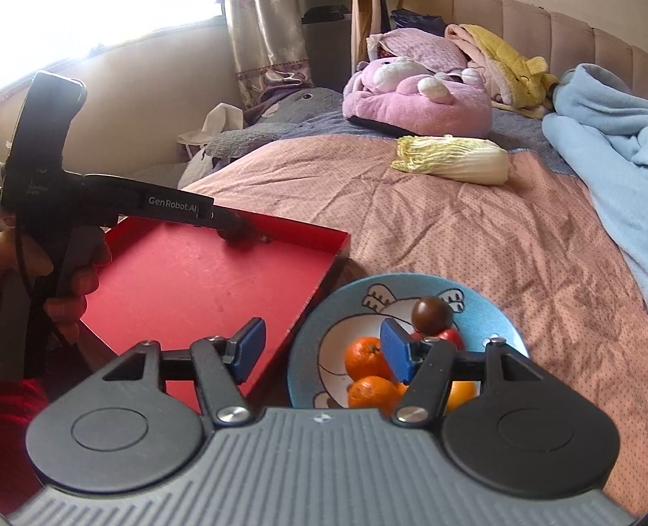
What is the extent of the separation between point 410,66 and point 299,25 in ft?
3.426

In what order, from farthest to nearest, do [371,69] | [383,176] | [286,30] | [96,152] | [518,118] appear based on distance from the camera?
[286,30], [96,152], [518,118], [371,69], [383,176]

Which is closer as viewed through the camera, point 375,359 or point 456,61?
point 375,359

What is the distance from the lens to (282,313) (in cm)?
29.3

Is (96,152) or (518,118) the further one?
(96,152)

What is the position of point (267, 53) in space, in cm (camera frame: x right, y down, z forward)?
(-30.0, -107.5, 134.8)

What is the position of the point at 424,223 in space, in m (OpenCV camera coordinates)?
(0.137, -0.042, 0.394)

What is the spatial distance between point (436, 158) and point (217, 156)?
2.436ft

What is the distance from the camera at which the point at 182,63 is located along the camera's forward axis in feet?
3.777

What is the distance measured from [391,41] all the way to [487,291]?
4.088 ft

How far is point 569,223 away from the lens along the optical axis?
0.355 meters

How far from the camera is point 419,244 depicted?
36.9 centimetres

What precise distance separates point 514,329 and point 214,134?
1310mm

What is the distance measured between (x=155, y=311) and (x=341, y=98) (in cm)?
134.9

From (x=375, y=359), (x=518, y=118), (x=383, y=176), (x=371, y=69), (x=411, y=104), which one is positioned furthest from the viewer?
(x=518, y=118)

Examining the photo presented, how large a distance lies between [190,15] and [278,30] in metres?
0.481

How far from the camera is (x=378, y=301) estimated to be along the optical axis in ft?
0.965

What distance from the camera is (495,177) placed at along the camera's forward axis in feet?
1.424

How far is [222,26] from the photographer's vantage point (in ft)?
4.039

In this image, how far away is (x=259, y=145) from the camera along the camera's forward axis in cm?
96.2

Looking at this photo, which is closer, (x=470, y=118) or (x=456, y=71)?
(x=470, y=118)

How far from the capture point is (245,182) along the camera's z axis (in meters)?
0.507

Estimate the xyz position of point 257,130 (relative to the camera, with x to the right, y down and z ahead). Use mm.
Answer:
(-231, -434, 990)
